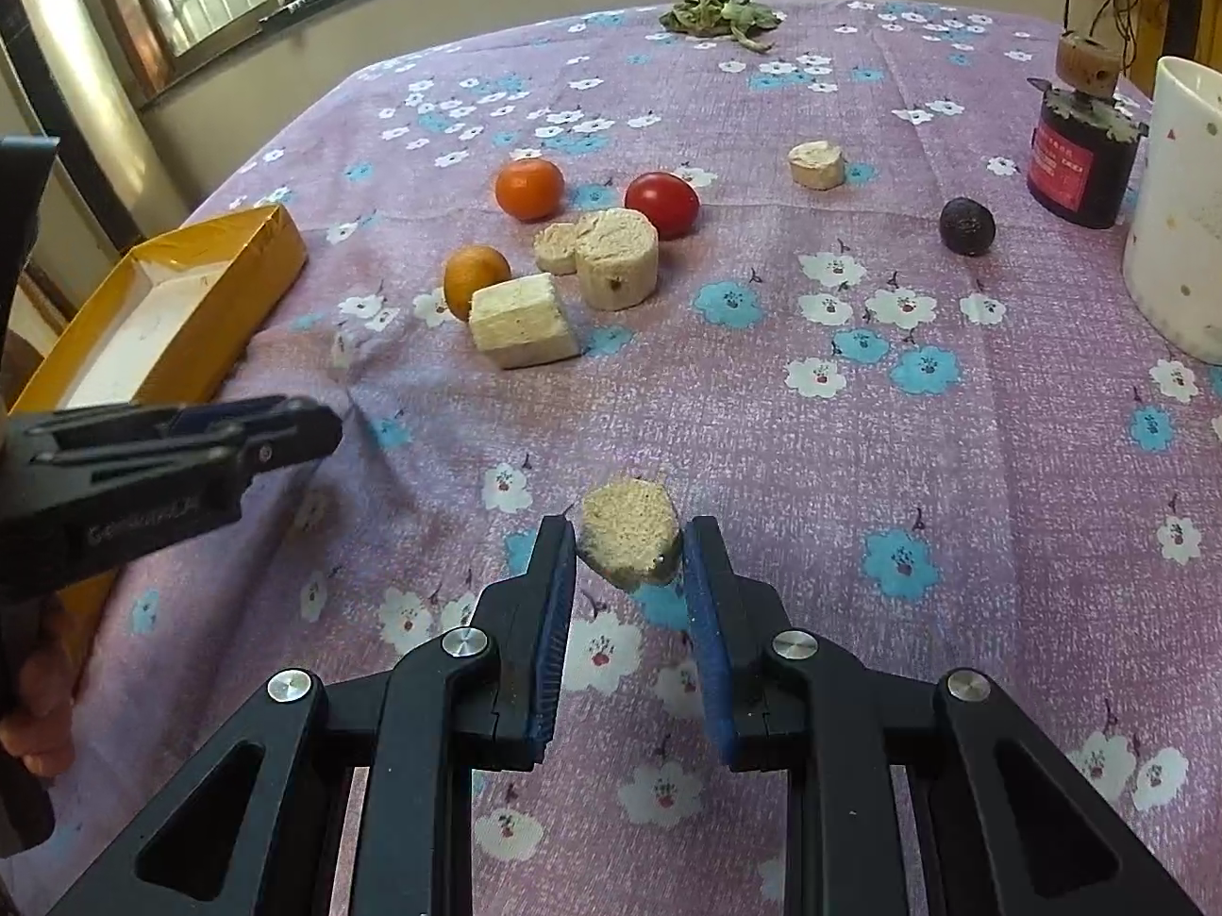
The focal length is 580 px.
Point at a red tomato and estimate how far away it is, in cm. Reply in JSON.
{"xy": [655, 194], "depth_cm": 24.2}
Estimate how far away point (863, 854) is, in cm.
4.0
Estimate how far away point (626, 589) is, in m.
0.118
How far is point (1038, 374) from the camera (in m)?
0.171
